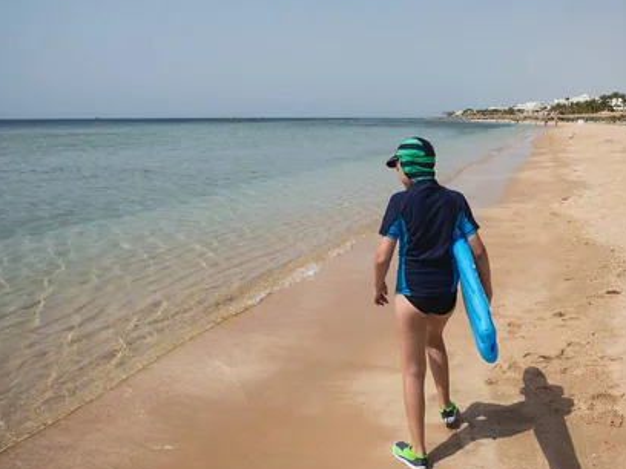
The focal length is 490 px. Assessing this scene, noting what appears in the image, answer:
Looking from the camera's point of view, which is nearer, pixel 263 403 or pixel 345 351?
pixel 263 403

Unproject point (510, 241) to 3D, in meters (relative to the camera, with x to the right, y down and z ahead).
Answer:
(3.66, 0.14, 9.39)

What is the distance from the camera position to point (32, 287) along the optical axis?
23.6 feet

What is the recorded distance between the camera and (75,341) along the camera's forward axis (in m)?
5.56

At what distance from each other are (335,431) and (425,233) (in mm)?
1814

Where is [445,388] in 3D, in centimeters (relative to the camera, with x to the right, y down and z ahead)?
(100, 117, 374)

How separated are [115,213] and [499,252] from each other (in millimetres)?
9535

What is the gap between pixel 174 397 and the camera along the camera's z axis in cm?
436

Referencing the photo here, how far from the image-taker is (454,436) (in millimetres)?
3670

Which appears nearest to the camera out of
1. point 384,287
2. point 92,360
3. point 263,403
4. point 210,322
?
point 384,287

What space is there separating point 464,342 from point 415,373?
2.30 m

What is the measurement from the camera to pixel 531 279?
7098 millimetres

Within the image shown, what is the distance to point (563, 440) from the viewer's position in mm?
3536

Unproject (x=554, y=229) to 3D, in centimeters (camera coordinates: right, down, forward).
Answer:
(480, -9, 1010)

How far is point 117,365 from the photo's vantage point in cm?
504

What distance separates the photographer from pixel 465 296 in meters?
3.00

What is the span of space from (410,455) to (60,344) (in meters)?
4.19

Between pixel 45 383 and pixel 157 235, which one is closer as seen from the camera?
pixel 45 383

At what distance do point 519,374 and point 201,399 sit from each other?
288 centimetres

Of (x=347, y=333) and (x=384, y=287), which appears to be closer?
(x=384, y=287)

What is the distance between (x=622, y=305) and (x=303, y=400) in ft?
12.7

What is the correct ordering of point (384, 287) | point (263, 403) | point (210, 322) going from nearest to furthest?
1. point (384, 287)
2. point (263, 403)
3. point (210, 322)

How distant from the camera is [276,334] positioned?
5.73 m
